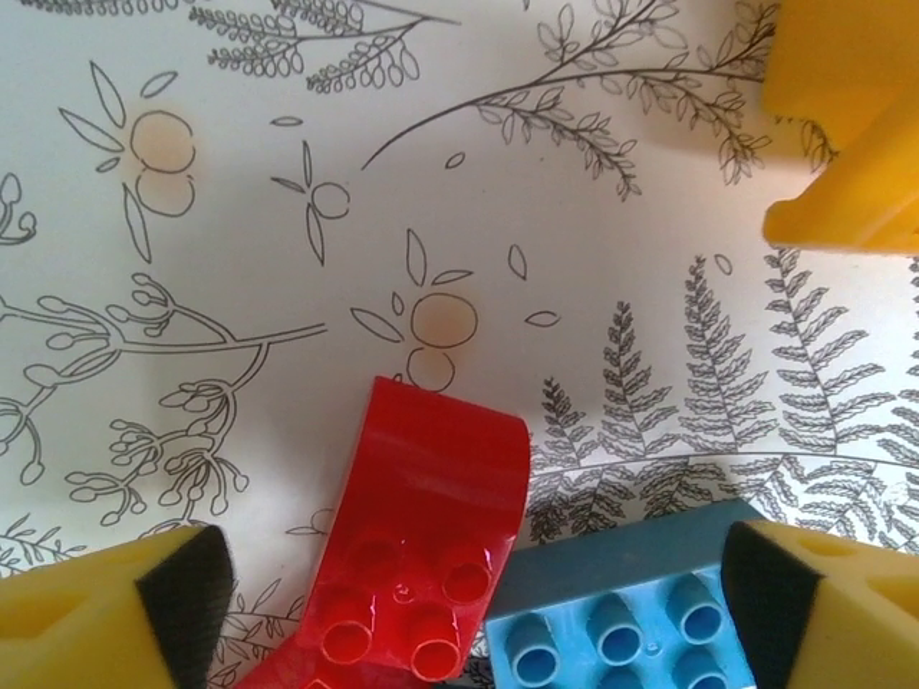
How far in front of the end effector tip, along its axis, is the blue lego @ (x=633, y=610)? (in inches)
About 0.2 in.
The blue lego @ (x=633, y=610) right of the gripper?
Yes.
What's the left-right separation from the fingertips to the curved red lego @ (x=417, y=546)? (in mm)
Left 10 mm.
